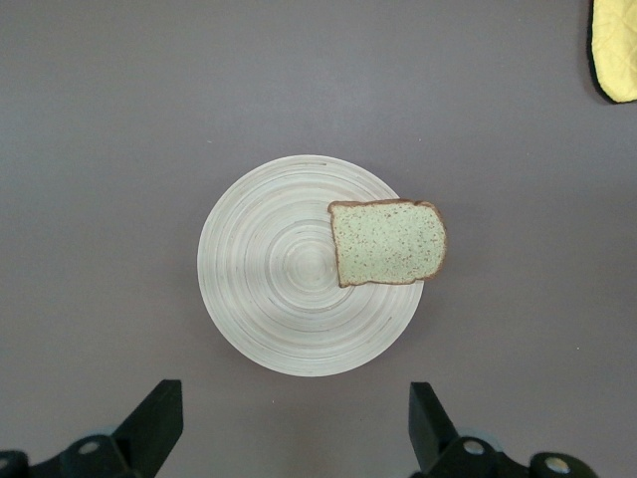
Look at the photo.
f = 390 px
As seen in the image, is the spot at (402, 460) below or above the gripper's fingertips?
Below
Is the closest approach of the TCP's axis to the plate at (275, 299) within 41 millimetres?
Nope
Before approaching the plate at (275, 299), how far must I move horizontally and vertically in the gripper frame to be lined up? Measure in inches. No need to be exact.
Left: 2 inches, then down: 2 inches
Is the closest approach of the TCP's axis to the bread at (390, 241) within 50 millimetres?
Nope
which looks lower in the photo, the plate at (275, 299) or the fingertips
The fingertips
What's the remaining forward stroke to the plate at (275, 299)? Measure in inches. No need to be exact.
15 inches
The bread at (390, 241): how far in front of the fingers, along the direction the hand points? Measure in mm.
323 millimetres
